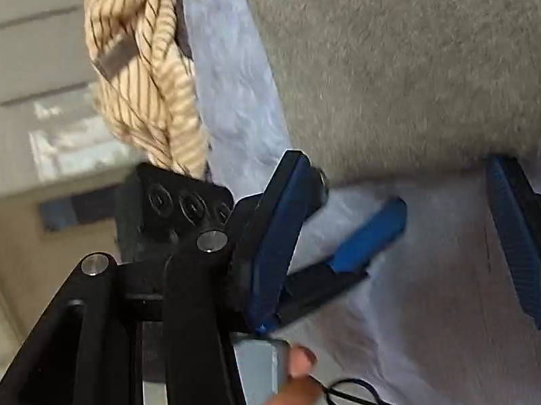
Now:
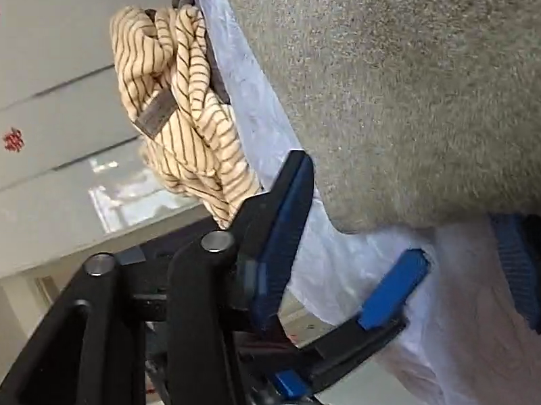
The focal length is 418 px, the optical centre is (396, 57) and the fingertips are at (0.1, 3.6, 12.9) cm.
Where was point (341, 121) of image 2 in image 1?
[329, 69]
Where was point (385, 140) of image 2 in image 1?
[378, 86]
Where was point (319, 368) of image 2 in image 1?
[286, 307]
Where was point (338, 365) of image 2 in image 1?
[304, 305]
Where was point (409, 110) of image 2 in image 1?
[416, 53]
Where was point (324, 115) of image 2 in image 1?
[312, 62]
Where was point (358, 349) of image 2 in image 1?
[327, 292]
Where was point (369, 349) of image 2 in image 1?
[337, 292]
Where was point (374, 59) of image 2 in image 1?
[383, 7]
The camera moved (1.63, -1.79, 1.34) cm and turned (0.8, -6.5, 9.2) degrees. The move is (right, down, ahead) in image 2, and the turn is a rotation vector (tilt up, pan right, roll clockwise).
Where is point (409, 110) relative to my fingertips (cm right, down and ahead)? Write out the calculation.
Same point in image 1: (416, 53)
Lens distortion: small
Corrected for the turn = (416, 53) rotated by (-0.8, 6.5, -9.2) degrees = (463, 52)
Disparity in y = 52 - 110 = -58 px
Pixels from centre = 52 - 57 = -5 px
Depth = (focal length × move down - pixels from centre × move ahead) / disparity = (418 × (-1.79) - (-5) × 1.34) / (-58) = (-748.22 - (-6.7)) / (-58) = -741.52 / (-58) = 12.8 cm
Right of the camera = (x - centre x) × depth / focal length = (409 - 396) × 12.8 / 418 = 0.4 cm
Down from the camera = (y - centre y) × depth / focal length = (110 - 57) × 12.8 / 418 = 1.6 cm
Offset = (right, down, depth) - fingertips = (0.4, 1.6, 12.8) - (0.1, 3.6, 12.9) = (0.3, -2.0, -0.1) cm
Between the fingers? no
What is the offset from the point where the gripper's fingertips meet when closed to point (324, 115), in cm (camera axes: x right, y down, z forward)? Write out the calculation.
Same point in image 1: (312, 62)
Lens distortion: small
Corrected for the turn = (312, 62) rotated by (-0.8, 6.5, -9.2) degrees = (363, 77)
Disparity in x = 363 - 324 = 39 px
Pixels from centre = 363 - 396 = -33 px
Depth = (focal length × move right - pixels from centre × move ahead) / disparity = (418 × 1.63 - (-33) × 1.34) / 39 = (681.34 - (-44.22)) / 39 = 725.56 / 39 = 18.6 cm
Right of the camera = (x - centre x) × depth / focal length = (324 - 396) × 18.6 / 418 = -3.2 cm
Down from the camera = (y - centre y) × depth / focal length = (115 - 57) × 18.6 / 418 = 2.6 cm
Offset = (right, down, depth) - fingertips = (-3.2, 2.6, 18.6) - (0.1, 3.6, 12.9) = (-3.3, -1.0, 5.7) cm
Between the fingers? no
